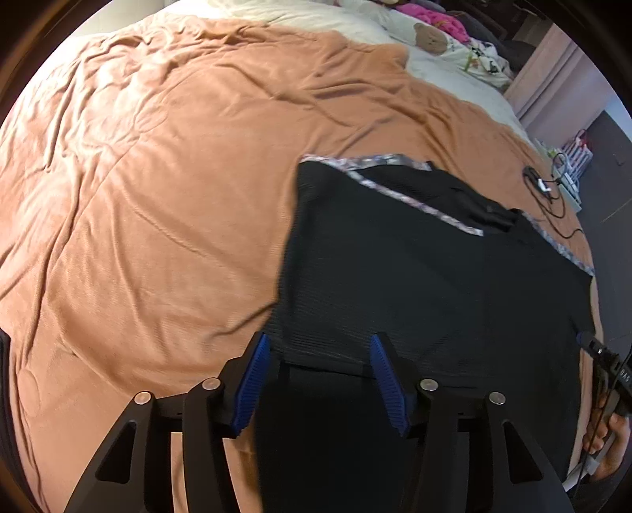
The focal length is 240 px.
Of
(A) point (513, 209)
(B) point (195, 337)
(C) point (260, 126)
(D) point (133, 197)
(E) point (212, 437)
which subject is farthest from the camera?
(A) point (513, 209)

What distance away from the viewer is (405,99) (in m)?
0.31

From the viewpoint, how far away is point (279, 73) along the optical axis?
0.925 ft

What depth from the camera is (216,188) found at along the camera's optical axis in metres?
0.21

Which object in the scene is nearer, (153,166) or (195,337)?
(195,337)

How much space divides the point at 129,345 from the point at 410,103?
48.0 cm

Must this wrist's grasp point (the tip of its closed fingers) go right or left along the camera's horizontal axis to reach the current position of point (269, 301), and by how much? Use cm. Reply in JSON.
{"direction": "left", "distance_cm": 3.6}

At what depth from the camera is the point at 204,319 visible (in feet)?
0.53

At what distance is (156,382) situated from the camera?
13.2cm

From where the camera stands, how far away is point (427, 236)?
0.742 ft

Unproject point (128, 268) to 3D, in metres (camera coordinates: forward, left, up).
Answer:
(0.162, 0.162, 0.004)

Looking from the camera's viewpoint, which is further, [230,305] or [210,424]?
[230,305]

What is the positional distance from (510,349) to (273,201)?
0.954 feet

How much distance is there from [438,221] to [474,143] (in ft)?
0.81

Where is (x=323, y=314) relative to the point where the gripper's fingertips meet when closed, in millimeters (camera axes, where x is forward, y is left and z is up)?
(45, -5, 5)

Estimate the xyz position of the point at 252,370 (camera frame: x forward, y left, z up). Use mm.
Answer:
(82, 24, -35)

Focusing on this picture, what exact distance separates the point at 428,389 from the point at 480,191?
0.34m

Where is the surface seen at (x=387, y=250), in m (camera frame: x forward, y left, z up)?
(0.207, -0.061, 0.020)

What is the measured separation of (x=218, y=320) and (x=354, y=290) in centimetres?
10.4

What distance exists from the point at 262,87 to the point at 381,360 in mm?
364

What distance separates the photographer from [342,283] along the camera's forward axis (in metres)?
0.18

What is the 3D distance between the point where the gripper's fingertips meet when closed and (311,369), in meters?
0.04

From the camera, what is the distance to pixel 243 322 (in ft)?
0.56

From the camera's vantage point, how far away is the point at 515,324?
0.20m

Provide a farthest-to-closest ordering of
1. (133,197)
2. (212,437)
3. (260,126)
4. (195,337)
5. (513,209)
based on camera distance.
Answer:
(513,209) → (260,126) → (133,197) → (195,337) → (212,437)

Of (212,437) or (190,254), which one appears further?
(190,254)

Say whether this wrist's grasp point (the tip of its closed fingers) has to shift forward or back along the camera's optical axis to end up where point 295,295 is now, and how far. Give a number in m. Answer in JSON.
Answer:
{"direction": "forward", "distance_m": 0.048}
